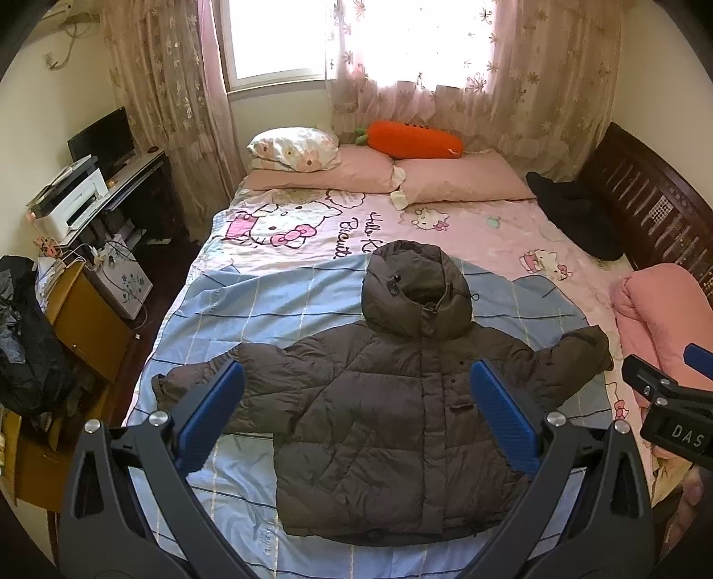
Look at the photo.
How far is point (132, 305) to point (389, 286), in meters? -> 1.47m
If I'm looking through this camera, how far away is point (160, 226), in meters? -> 1.44m
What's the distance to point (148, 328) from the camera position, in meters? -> 1.21m
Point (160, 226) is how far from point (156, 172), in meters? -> 0.36m
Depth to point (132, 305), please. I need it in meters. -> 1.19m
